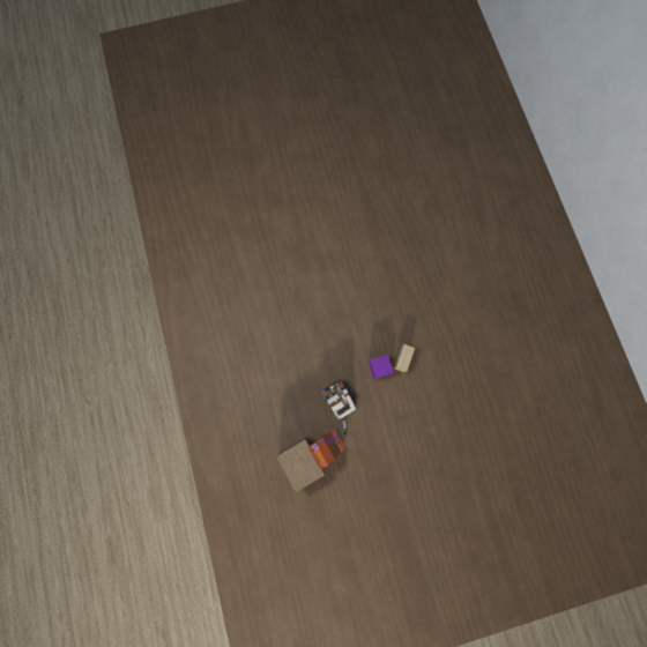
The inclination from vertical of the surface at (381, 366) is 90 deg.
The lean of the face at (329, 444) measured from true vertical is 33 deg.
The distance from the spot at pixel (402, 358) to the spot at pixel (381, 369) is 5.5 cm.
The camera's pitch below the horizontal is 80 deg.
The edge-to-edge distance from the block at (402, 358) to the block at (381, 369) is 1.2 cm.
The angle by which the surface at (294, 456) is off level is 1 deg.
